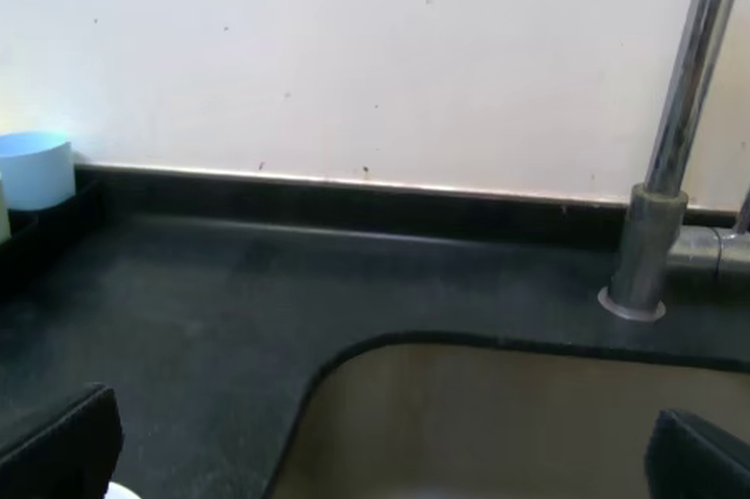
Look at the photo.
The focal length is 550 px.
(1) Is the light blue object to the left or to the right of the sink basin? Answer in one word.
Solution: Left
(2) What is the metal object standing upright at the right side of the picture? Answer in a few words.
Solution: A sink faucet
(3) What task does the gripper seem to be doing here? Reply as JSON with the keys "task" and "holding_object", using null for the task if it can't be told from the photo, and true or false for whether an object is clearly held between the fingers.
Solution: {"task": null, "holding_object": false}
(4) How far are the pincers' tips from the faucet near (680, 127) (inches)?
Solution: Estimated at 12.7 inches.
